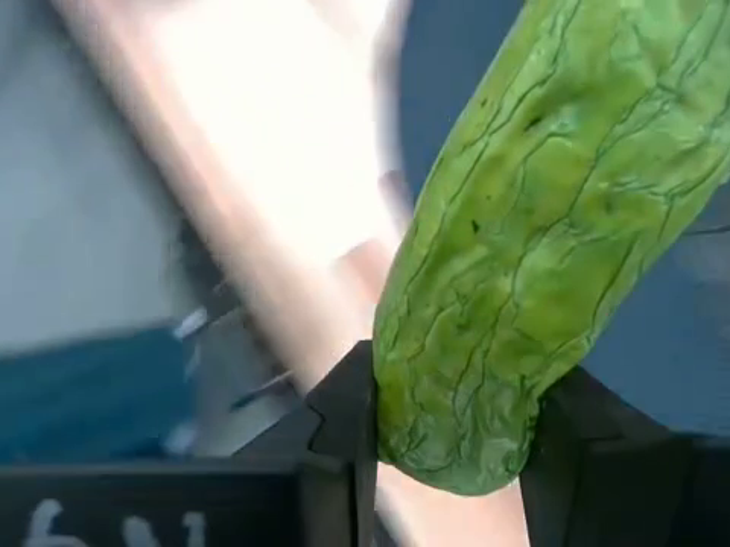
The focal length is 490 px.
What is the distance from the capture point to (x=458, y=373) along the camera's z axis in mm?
77

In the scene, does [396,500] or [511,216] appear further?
[396,500]

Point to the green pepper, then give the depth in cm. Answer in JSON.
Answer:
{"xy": [560, 228], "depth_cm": 6.7}

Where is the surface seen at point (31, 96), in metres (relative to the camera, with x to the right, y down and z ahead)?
(-0.239, -0.127, 0.359)

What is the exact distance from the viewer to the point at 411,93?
294 mm

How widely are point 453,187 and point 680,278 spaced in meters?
0.247

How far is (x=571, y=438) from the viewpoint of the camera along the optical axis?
63 millimetres

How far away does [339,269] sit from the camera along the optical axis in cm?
30.1

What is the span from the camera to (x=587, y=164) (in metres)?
0.063

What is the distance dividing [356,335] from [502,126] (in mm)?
239

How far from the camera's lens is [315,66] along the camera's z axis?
1.013ft

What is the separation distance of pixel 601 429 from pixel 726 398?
25.3 cm

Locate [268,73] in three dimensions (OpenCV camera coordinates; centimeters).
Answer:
(-6.1, -12.7, 31.5)

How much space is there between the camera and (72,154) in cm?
35.0

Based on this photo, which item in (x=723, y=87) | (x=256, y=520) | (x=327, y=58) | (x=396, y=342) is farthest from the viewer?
(x=327, y=58)

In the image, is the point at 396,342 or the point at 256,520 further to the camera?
the point at 396,342

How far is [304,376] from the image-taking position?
30.3 centimetres

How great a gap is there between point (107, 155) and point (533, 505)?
355 millimetres
